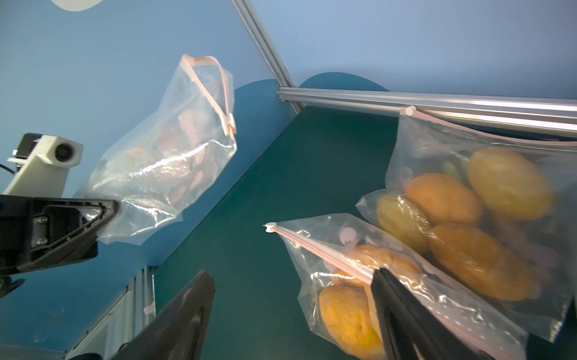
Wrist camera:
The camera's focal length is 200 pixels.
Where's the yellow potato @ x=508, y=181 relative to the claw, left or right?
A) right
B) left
A
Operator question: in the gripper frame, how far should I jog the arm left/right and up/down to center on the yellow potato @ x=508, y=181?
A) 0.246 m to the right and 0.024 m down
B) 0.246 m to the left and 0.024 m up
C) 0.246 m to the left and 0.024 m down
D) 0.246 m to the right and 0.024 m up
A
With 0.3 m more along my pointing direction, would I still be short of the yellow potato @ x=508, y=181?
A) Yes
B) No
B
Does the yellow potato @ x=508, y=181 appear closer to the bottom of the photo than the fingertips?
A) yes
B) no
B
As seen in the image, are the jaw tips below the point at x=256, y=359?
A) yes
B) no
B
